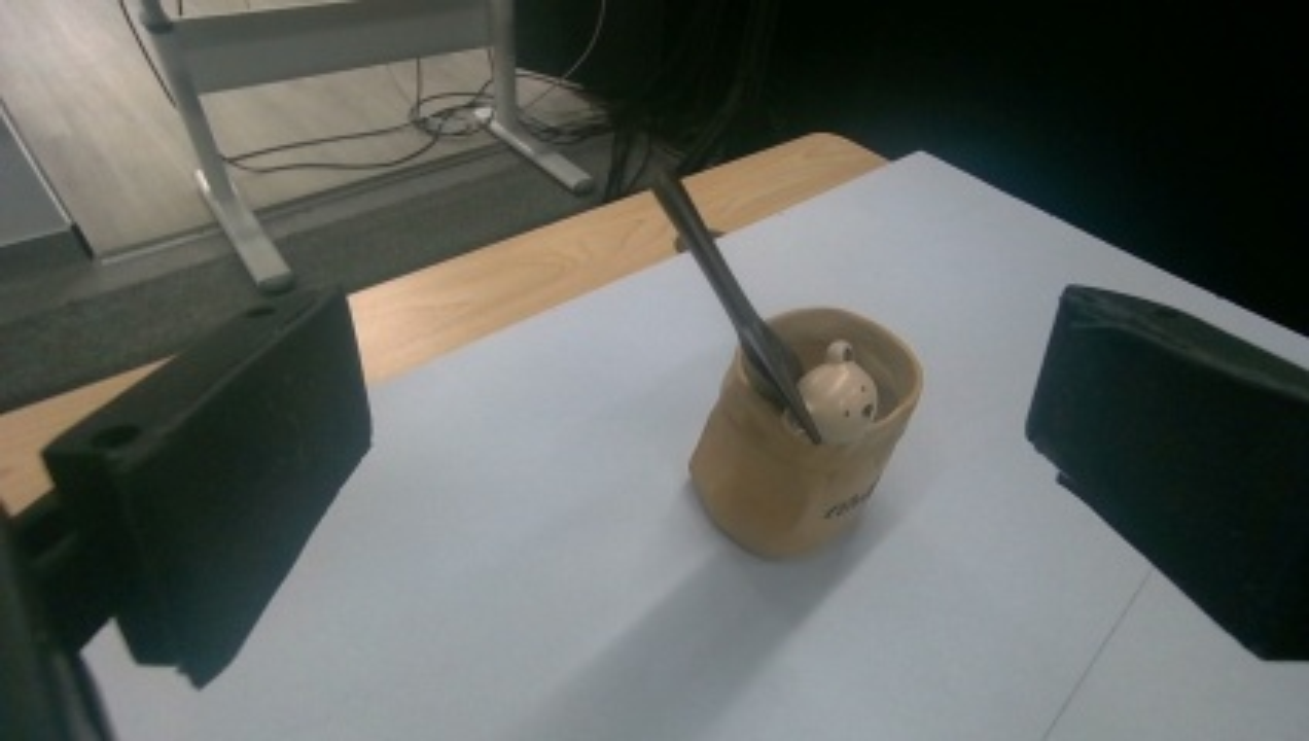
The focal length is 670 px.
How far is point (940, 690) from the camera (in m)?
0.252
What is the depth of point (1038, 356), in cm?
40.4
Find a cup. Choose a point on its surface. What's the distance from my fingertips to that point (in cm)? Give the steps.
Where the fingertips would meet: at (684, 341), depth: about 10.8 cm
Cup: at (782, 486), depth: about 25.3 cm
Forward = object depth - fingertip depth = 25.3 - 10.8 = 14.5 cm
Right of the fingertips: about 4.4 cm
Down from the fingertips: about 4.8 cm
Straight-line distance = sqrt(forward^2 + right^2 + down^2) = sqrt(14.5^2 + 4.4^2 + 4.8^2) = 15.9 cm
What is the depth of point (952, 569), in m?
0.290
